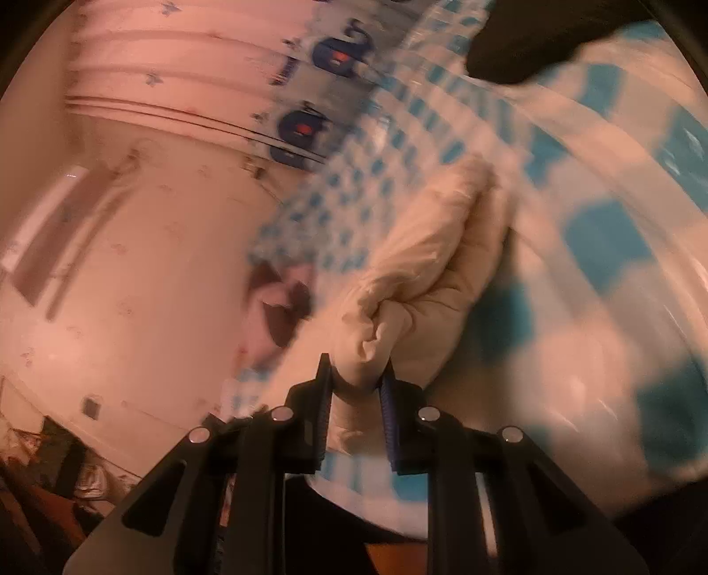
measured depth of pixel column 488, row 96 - 31.3 cm.
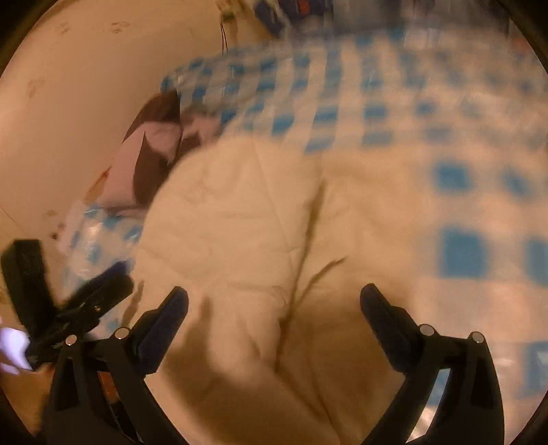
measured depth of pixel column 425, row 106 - 29.1 cm.
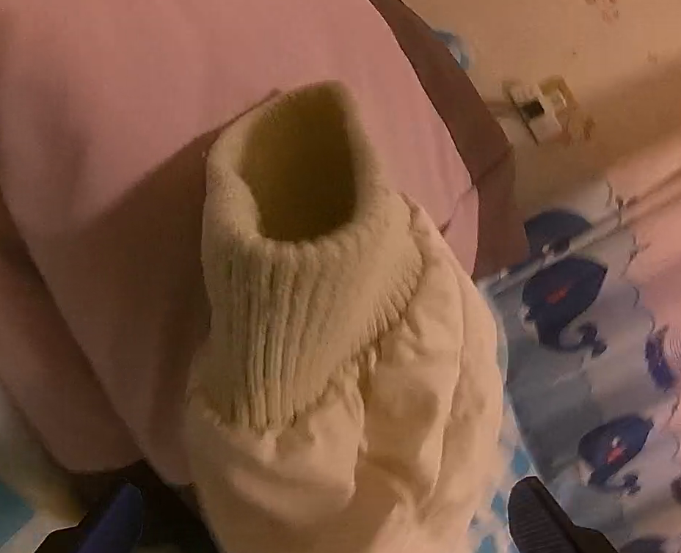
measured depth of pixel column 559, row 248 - 85.0 cm.
